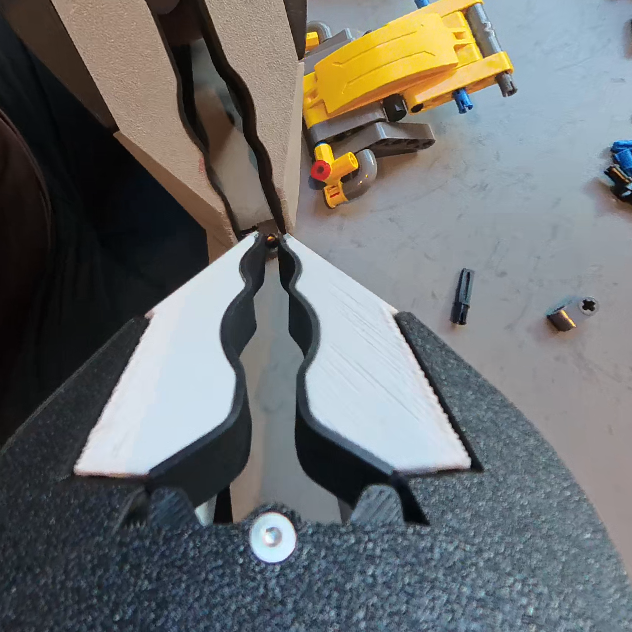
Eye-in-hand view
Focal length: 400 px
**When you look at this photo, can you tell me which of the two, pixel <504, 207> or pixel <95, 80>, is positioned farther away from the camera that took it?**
Pixel <504, 207>.

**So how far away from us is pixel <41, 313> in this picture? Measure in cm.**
Around 26.5 cm.

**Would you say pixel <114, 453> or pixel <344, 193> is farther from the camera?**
Pixel <344, 193>.

